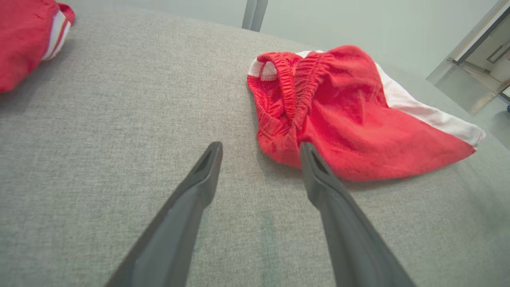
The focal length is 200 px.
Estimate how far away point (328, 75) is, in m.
0.147
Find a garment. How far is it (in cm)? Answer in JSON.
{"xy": [332, 103], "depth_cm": 15.7}
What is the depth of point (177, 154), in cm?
14.9
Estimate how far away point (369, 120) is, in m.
0.174
